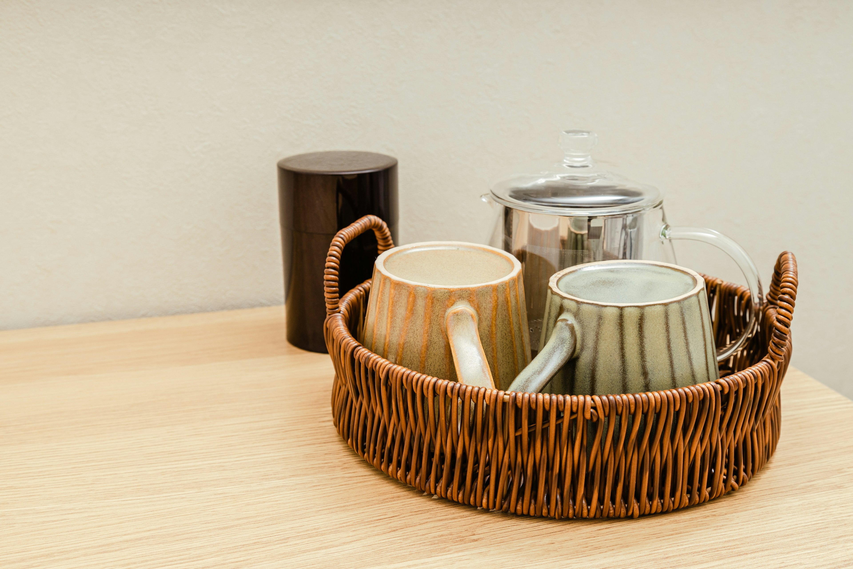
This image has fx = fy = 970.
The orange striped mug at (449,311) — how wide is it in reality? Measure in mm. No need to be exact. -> Around 95 mm, I'd say.
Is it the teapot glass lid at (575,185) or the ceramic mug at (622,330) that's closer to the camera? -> The ceramic mug, I think.
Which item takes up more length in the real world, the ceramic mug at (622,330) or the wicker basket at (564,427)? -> The wicker basket is the larger one.
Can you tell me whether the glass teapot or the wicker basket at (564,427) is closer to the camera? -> The closer one is the wicker basket.
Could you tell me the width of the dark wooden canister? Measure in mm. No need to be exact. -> Looks like 87 mm.
